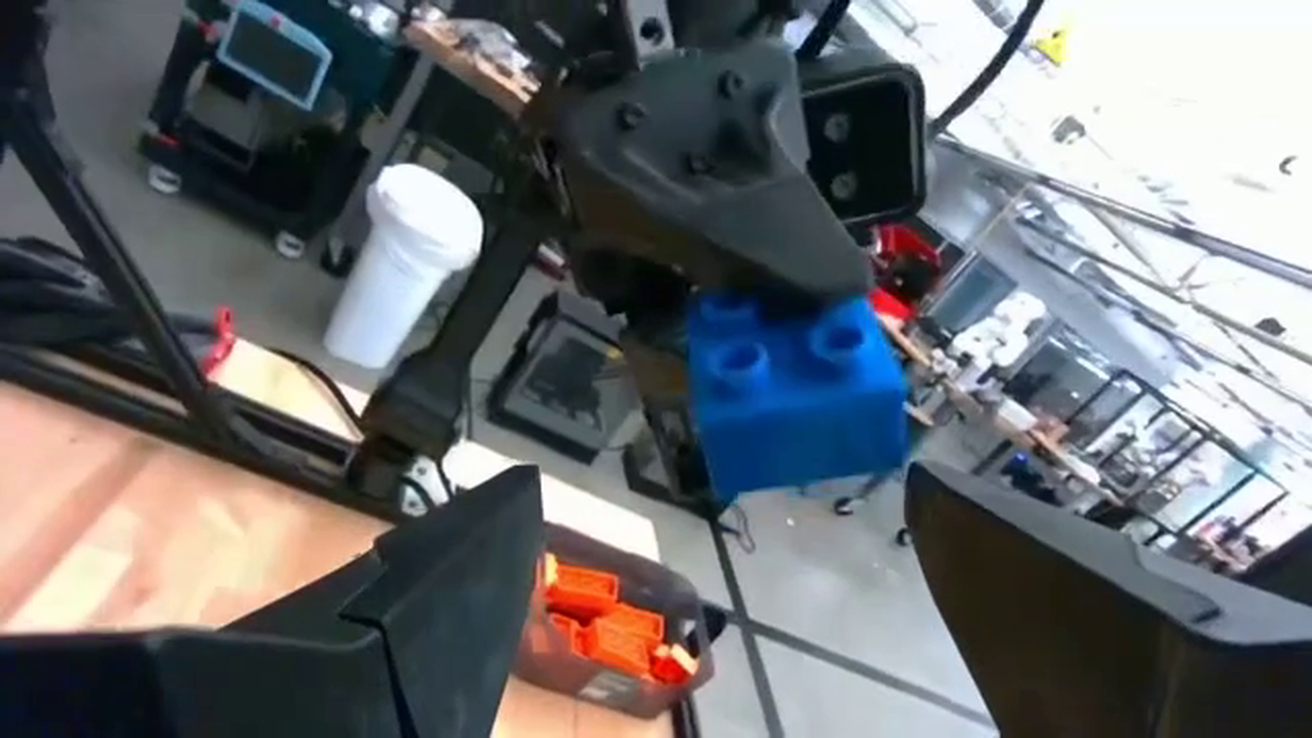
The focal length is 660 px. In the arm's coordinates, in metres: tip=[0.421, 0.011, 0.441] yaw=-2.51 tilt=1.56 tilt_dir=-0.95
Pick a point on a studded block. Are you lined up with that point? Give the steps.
Studded block: pixel (792, 394)
Where the gripper would land if lowered vertically: (723, 485)
Error right in the image ≈ 0.001 m
Error up in the image ≈ 0.001 m
Image right, in the arm's axes = (cos(yaw), sin(yaw)) = (cos(-2.51), sin(-2.51)) = (-0.807, -0.590)
Image up, in the arm's axes = (-sin(yaw), cos(yaw)) = (0.590, -0.807)
Move = error right × image right + error up × image up = 0.001 × (-0.807, -0.590) + 0.001 × (0.590, -0.807) = (0.000, -0.001) m
New position = tip + move = (0.421, 0.011) + (0.000, -0.001) = (0.421, 0.010) m
Distance to move = √(0.000² + (-0.001)²) = 0.001 m
Lined up (within 0.02 m)? 0.001 < 0.02, so yes
